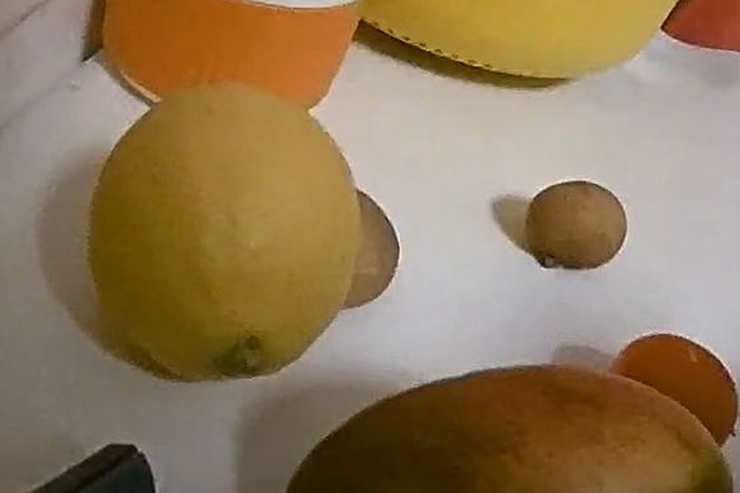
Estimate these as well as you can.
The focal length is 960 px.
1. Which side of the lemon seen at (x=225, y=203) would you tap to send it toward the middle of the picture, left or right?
left
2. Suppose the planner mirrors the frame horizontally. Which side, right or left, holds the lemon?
right
